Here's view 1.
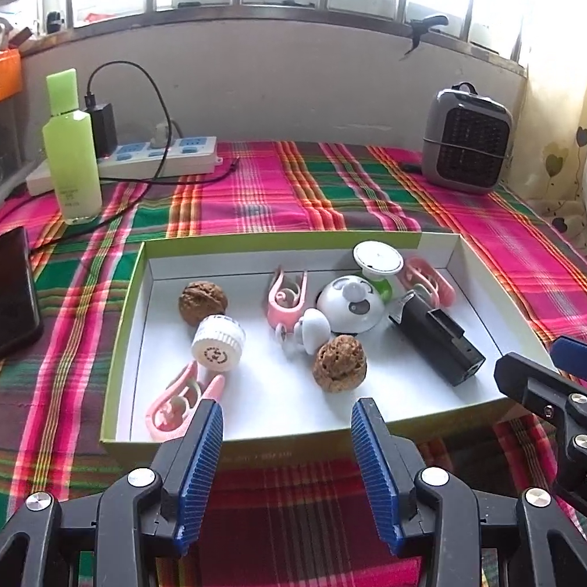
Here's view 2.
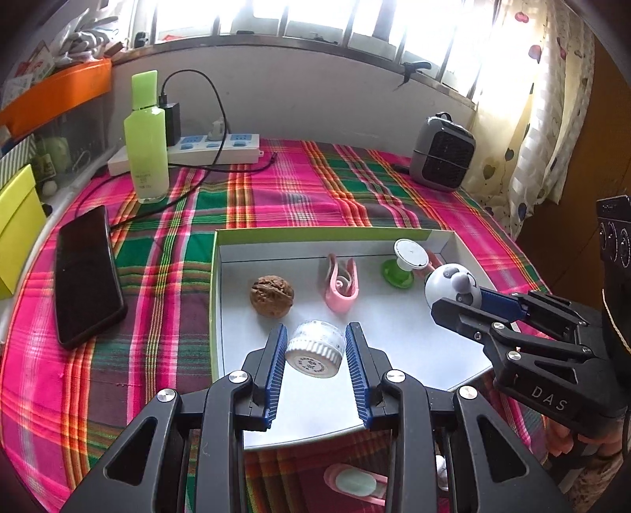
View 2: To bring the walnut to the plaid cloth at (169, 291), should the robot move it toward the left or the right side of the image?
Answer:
left
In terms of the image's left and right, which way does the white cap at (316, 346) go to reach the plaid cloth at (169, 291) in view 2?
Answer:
left
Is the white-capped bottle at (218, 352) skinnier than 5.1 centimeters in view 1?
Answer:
yes
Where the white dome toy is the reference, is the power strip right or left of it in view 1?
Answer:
left
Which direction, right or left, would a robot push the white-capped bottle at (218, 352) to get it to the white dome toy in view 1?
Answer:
right
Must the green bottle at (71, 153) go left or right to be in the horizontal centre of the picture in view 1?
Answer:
right
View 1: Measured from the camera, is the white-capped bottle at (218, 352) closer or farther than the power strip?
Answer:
closer
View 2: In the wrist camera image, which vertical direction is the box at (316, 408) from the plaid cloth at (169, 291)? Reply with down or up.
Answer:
down
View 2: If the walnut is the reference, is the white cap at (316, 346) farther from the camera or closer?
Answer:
closer
